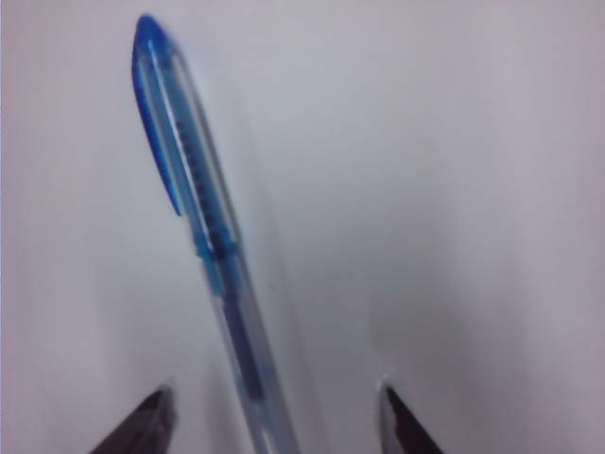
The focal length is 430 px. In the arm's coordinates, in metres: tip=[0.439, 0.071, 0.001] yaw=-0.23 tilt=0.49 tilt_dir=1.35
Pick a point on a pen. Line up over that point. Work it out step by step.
Pen: at (193, 199)
Spot straight below the gripper: (282, 334)
Error right in the picture: about -0.026 m
Error up in the picture: about 0.042 m
Picture right, in the arm's axes = (cos(yaw), sin(yaw)) = (cos(-0.23), sin(-0.23)) = (0.974, -0.228)
Picture up, in the arm's axes = (-sin(yaw), cos(yaw)) = (0.228, 0.974)
Move = error right * picture right + error up * picture up = -0.026 * (0.974, -0.228) + 0.042 * (0.228, 0.974) = (-0.016, 0.047) m
Target = tip + move = (0.439, 0.071) + (-0.016, 0.047) = (0.423, 0.118) m
Length of the move = sqrt((-0.016)^2 + 0.047^2) = 0.050 m
Lined up to begin with (within 0.02 m)? 0.050 >= 0.02, so no
